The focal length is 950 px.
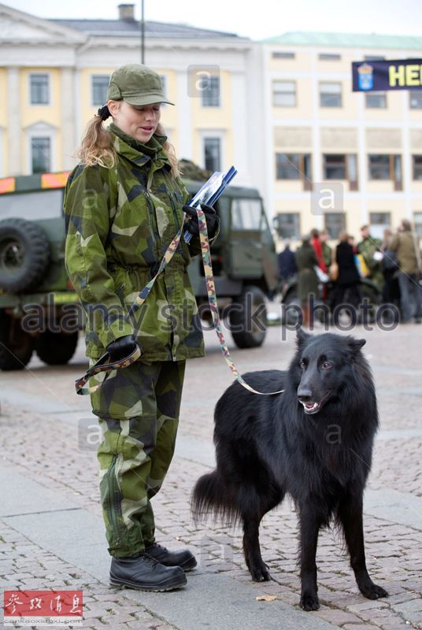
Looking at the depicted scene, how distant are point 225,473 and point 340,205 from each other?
146 ft

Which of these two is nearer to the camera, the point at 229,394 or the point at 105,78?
the point at 229,394

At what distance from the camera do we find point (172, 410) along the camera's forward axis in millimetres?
4027

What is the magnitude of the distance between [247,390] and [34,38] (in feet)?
155

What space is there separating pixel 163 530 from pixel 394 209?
4869 cm

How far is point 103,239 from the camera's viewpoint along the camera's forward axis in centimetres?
381

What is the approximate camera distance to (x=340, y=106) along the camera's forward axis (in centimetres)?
5078

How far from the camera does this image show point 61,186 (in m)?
13.3

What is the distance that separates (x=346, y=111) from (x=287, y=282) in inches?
1019

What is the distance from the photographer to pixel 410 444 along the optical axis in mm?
7109

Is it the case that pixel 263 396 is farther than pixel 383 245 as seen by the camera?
No

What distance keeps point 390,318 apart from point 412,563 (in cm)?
1637

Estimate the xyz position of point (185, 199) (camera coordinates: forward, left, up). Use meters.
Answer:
(4.23, 0.11, 0.51)

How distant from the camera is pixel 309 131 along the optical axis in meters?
50.4

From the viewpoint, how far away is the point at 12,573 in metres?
4.11

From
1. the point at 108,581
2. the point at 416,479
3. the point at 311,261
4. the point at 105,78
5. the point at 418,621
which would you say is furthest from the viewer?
the point at 105,78

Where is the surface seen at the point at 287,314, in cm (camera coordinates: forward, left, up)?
(2097, -169, 1)

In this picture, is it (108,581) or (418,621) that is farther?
(108,581)

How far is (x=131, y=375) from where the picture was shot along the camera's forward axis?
3.83 m

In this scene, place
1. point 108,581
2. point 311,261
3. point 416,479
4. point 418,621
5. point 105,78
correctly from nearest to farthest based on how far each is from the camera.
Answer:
1. point 418,621
2. point 108,581
3. point 416,479
4. point 311,261
5. point 105,78

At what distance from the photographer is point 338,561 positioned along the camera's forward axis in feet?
13.9

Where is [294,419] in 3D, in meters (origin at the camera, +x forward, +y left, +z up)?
(3.65, -0.32, -0.40)

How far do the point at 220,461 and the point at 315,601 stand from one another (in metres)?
0.81
